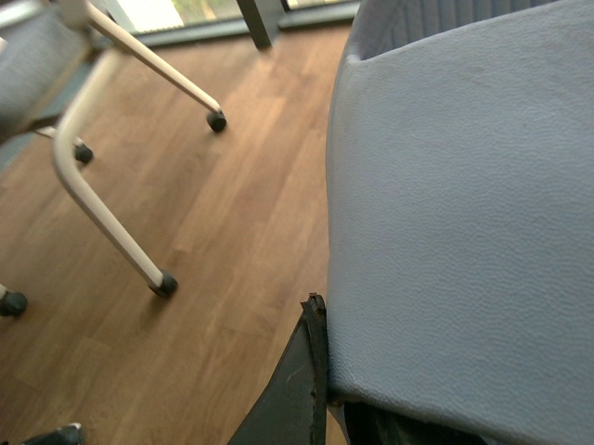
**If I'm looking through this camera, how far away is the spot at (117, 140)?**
I'd estimate 121.6 centimeters.

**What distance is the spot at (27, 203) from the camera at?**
About 114.8 centimeters from the camera.

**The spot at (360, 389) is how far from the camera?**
It's about 6.6 centimeters away.

